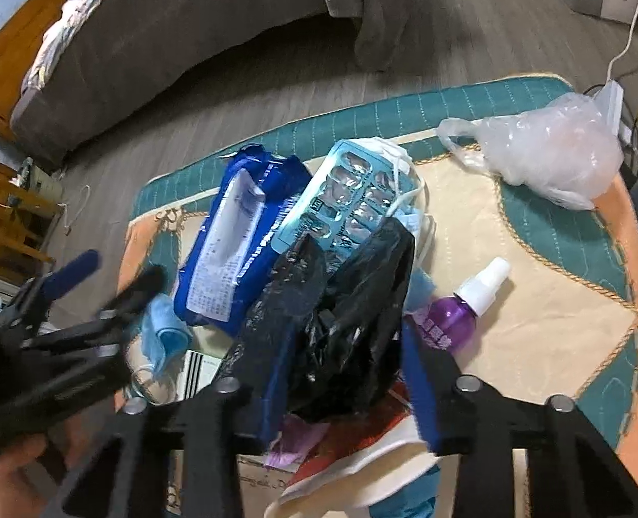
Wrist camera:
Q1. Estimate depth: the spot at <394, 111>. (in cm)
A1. 23.6 centimeters.

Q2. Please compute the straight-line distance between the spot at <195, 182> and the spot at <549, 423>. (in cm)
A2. 34.5 centimeters.

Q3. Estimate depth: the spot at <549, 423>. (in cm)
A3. 5.7 centimeters.

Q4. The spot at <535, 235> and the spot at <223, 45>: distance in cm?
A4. 77.6 centimeters.

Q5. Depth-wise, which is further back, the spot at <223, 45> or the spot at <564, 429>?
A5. The spot at <223, 45>.

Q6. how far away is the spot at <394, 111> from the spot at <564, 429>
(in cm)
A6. 24.8 centimeters.

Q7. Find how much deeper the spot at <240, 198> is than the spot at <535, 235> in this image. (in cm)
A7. 6.0 centimeters.

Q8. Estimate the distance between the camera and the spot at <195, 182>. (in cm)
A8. 31.5 centimeters.

